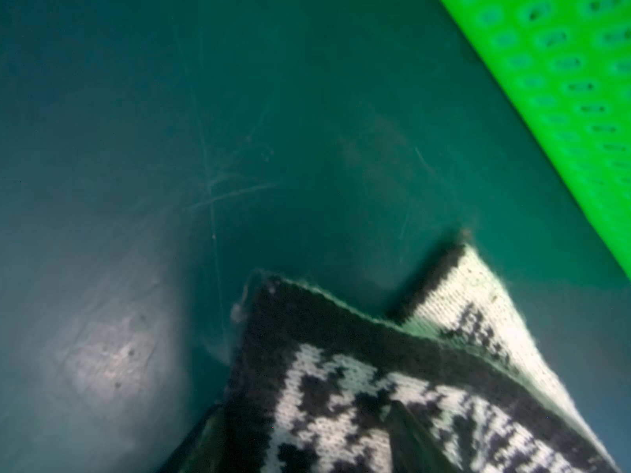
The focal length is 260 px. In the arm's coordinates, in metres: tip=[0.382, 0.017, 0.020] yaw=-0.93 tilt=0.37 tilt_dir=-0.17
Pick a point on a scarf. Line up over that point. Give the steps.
Scarf: at (342, 389)
Going straight down, the gripper lands at: (308, 397)
Error right in the image ≈ 0.010 m
Error up in the image ≈ 0.006 m
Image right, in the arm's axes = (cos(yaw), sin(yaw)) = (cos(-0.93), sin(-0.93)) = (0.598, -0.802)
Image up, in the arm's axes = (-sin(yaw), cos(yaw)) = (0.802, 0.598)
Move = error right × image right + error up × image up = 0.010 × (0.598, -0.802) + 0.006 × (0.802, 0.598) = (0.011, -0.004) m
Target = tip + move = (0.382, 0.017) + (0.011, -0.004) = (0.393, 0.013) m
Distance to move = √(0.011² + (-0.004)²) = 0.012 m
Already lined up (within 0.02 m)? 0.012 < 0.02, so yes
